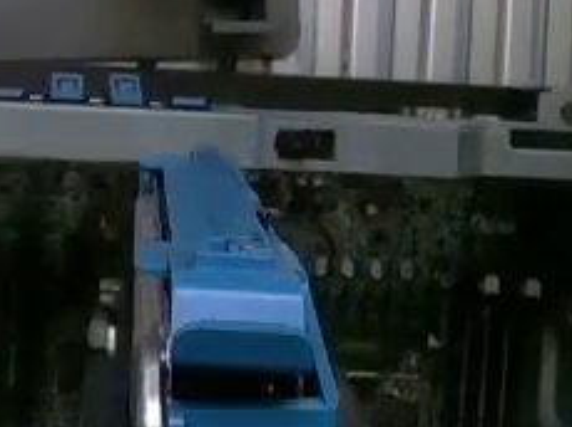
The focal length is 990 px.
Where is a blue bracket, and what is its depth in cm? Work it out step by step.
Position in the image: (252, 400)
Opposite edges: (170, 391), (333, 374)
Span in pixels = √((333 − 170)² + (391 − 374)²) = 164 px
Actual span ≈ 2.1 cm
Depth = focal length × actual span / span in pixels = 990 × 2.1 / 164 = 12.7 cm
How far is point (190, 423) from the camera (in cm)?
12.0
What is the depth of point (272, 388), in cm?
12.4
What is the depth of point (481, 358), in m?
0.468
